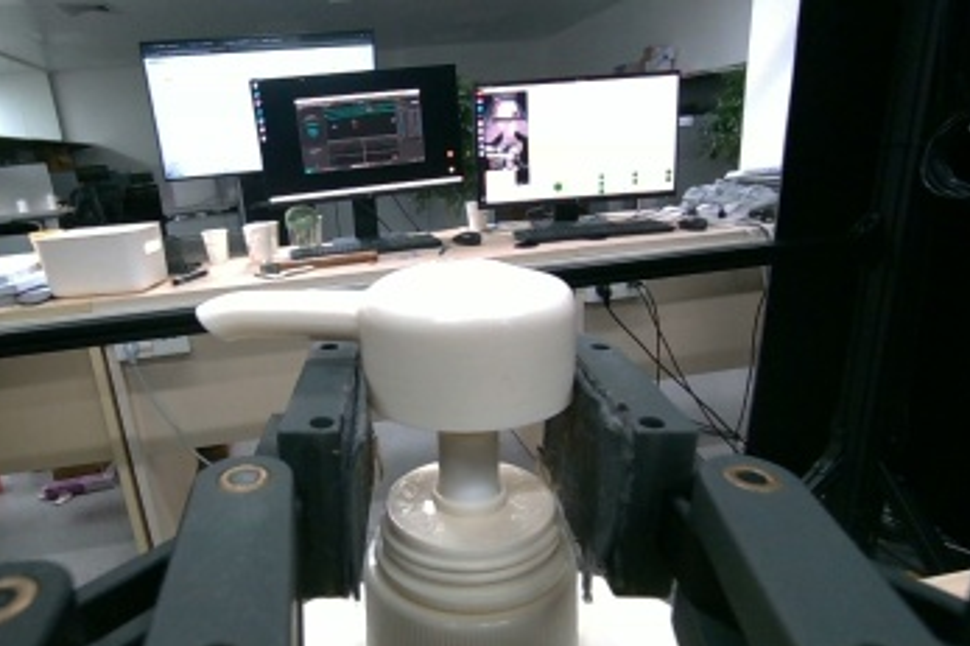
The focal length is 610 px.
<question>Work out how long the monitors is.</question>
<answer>0.57 m.</answer>
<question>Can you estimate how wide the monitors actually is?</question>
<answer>About 0.32 m, judging by the image.</answer>
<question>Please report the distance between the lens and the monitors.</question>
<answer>1.71 m, roughly.</answer>
